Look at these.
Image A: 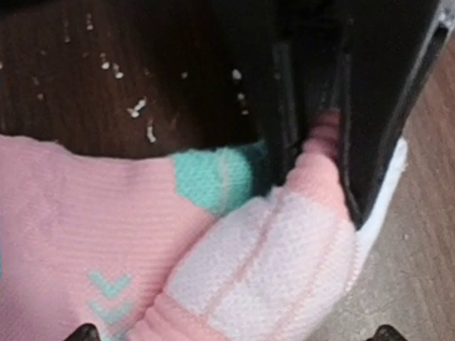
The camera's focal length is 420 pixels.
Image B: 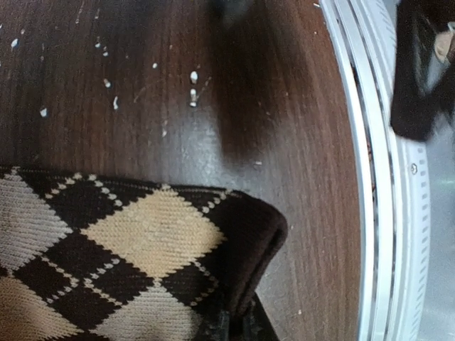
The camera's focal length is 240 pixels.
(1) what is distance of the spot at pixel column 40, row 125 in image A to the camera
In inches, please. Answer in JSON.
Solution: {"value_in": 5.2}
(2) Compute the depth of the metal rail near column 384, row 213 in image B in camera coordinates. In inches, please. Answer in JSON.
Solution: {"value_in": 6.0}
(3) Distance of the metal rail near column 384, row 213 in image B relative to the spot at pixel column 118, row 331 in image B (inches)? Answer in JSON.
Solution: {"value_in": 7.0}
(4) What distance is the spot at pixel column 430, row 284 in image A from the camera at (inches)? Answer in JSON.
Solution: {"value_in": 5.7}
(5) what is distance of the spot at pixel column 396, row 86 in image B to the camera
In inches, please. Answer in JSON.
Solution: {"value_in": 2.4}
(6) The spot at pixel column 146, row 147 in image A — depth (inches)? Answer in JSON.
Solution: {"value_in": 5.4}
